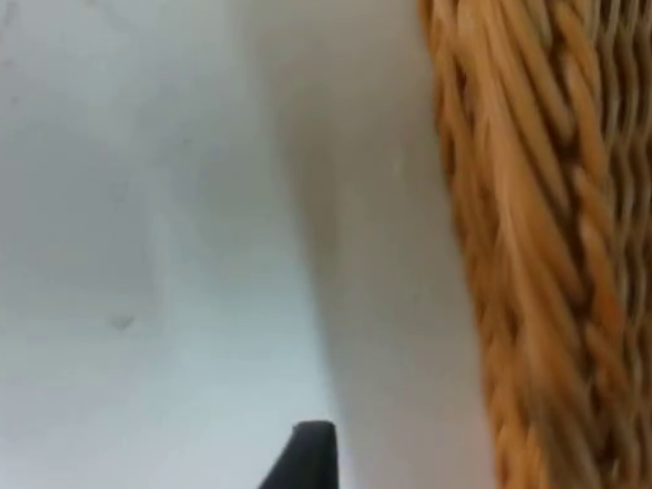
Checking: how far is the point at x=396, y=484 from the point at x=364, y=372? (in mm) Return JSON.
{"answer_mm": 30}
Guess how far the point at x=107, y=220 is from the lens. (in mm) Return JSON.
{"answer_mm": 153}
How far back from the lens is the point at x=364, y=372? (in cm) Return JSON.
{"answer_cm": 17.9}
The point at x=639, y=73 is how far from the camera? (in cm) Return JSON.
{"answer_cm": 18.2}
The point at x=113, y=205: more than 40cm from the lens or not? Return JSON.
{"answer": false}
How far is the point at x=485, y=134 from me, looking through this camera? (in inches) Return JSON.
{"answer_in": 6.4}
